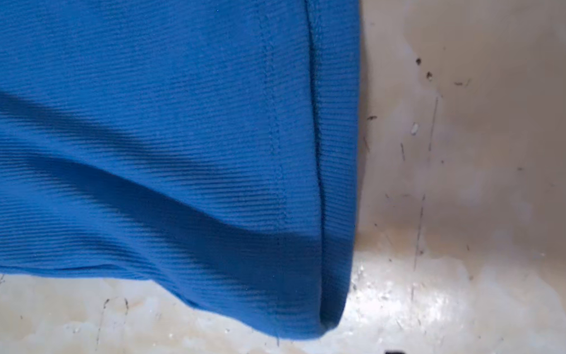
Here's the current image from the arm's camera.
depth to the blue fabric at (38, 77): 16 cm
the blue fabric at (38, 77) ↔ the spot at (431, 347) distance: 18 cm
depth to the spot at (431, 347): 13 cm
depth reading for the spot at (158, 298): 17 cm
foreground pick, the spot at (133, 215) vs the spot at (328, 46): the spot at (328, 46)
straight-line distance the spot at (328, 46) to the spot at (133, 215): 9 cm
